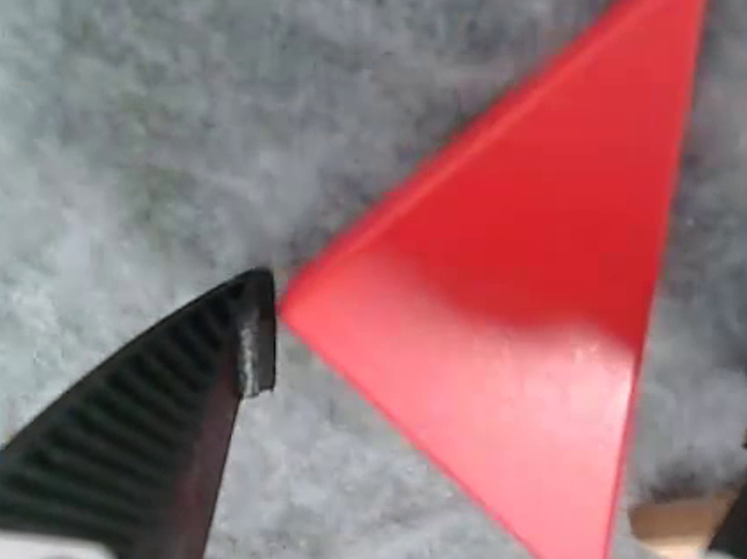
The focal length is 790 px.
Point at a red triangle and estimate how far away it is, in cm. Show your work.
Position in the image: (482, 304)
Endpoints: (361, 220), (655, 272)
Span in pixels = √((655 − 361)² + (272 − 220)²) = 299 px
Physical span ≈ 3.8 cm
Depth = focal length × physical span / span in pixels = 790 × 3.8 / 299 = 10.0 cm
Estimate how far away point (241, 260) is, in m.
0.118
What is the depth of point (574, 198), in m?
0.099
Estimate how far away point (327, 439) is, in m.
0.127
